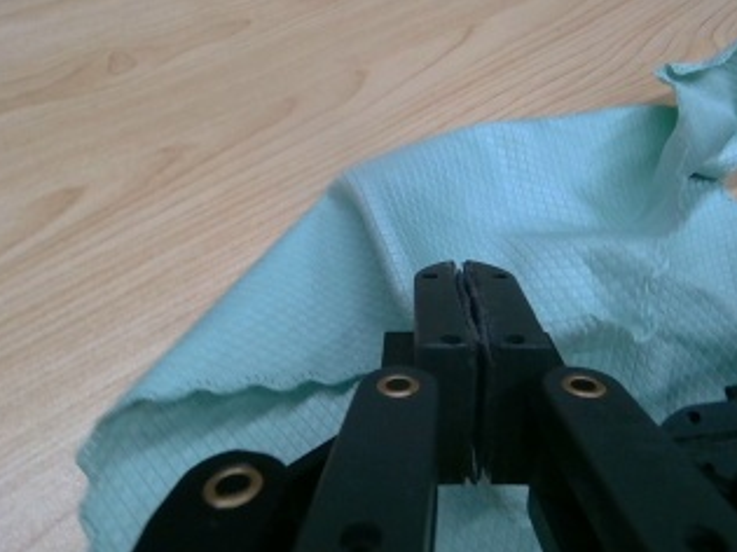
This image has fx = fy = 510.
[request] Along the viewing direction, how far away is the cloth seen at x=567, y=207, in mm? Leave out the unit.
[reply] 176
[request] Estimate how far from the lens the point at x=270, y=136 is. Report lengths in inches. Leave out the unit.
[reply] 7.7
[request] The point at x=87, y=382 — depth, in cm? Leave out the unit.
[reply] 14.2
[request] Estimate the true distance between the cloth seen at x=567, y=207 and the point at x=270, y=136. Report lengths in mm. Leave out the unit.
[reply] 113
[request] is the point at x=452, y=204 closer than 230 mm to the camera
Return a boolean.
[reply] True
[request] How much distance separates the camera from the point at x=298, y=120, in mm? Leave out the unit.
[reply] 200
